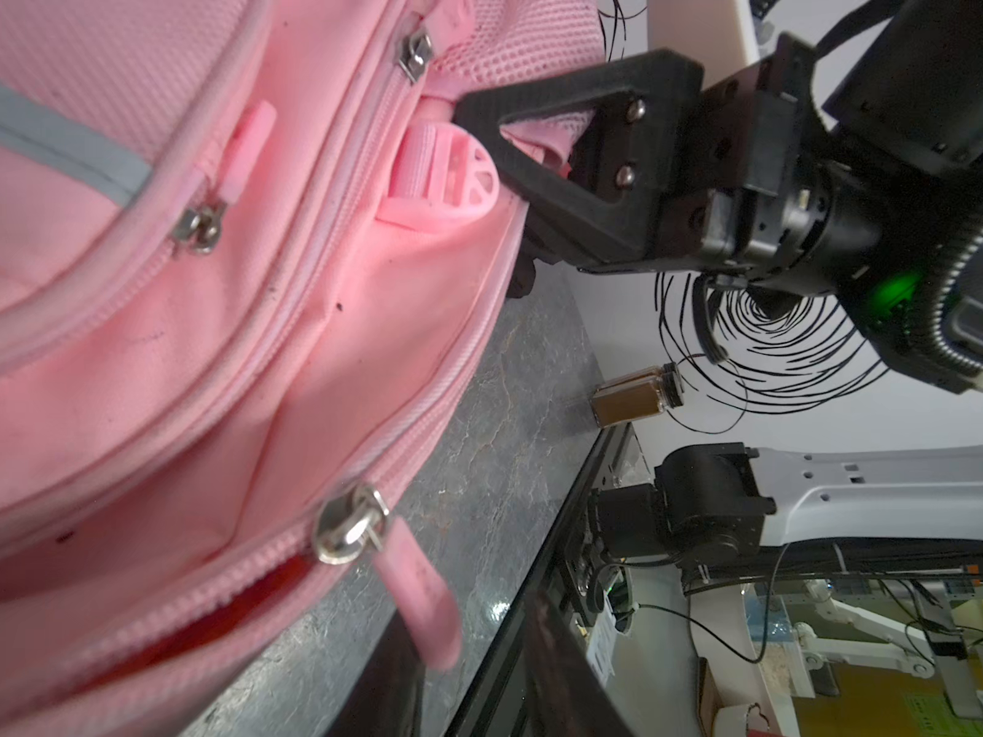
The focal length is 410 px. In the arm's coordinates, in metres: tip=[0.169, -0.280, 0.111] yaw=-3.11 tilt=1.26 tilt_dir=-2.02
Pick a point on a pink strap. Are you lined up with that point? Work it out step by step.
Pink strap: pixel (422, 594)
Where the gripper would land if lowered vertically: (231, 616)
Error right in the picture ≈ -0.026 m (measured in the arm's xy plane; from this camera angle, the point appears right of the landing spot)
Error up in the picture ≈ 0.001 m
Picture right, in the arm's axes = (cos(yaw), sin(yaw)) = (cos(-3.11), sin(-3.11)) = (-1.000, -0.032)
Picture up, in the arm's axes = (-sin(yaw), cos(yaw)) = (0.032, -1.000)
Move = error right × picture right + error up × picture up = -0.026 × (-1.000, -0.032) + 0.001 × (0.032, -1.000) = (0.026, 0.000) m
Target = tip + move = (0.169, -0.280) + (0.026, 0.000) = (0.195, -0.280) m
Distance to move = √(0.026² + 0.000²) = 0.026 m
Lined up (within 0.02 m)? 0.026 ≥ 0.02, so no
